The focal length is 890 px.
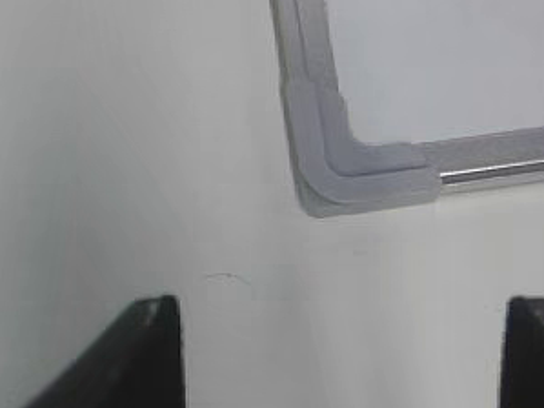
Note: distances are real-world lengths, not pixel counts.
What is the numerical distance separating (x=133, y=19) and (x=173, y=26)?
15mm

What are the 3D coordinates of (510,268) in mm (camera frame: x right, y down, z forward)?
(83, 22, 310)

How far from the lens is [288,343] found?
0.305 meters

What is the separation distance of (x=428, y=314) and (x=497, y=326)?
2.4 centimetres

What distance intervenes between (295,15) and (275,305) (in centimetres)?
10.6

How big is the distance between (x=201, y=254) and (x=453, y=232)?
0.088m

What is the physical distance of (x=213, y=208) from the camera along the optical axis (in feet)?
1.036

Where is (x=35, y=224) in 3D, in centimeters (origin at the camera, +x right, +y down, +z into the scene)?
(-8.1, 0.7, 31.5)

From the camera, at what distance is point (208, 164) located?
319 mm

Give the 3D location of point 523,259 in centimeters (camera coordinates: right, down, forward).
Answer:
(8.7, 1.9, 31.1)

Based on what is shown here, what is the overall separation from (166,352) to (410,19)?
0.792 ft

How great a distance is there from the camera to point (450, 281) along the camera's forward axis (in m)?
0.309

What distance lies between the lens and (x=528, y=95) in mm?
319

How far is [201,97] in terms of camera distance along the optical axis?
32.5cm

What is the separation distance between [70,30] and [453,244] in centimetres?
16.0

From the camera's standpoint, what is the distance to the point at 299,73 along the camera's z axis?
1.058 feet

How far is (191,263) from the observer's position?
1.022 feet

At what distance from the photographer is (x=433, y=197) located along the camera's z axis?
31.4cm
